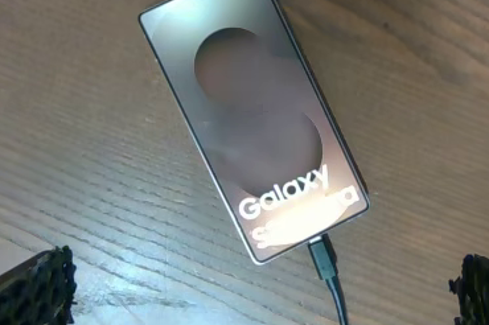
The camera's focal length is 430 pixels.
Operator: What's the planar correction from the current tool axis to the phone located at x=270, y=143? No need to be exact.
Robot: 3 millimeters to the left; 47 millimeters down
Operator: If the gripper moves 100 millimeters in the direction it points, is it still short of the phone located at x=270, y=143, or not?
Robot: yes
